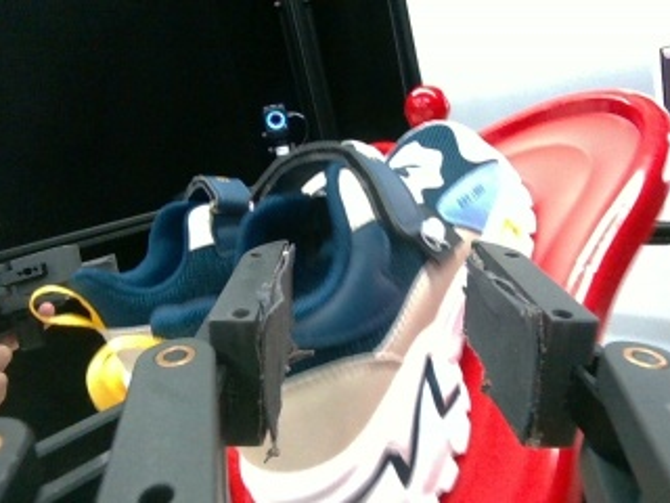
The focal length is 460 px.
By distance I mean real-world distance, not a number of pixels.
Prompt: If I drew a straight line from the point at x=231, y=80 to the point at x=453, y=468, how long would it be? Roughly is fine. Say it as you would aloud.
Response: one hundred thirty-three centimetres

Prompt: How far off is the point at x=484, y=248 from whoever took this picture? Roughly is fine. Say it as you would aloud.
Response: ten centimetres

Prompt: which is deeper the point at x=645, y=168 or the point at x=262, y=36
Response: the point at x=262, y=36

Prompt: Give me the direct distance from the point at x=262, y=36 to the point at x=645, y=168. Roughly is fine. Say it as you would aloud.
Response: one hundred thirty-seven centimetres

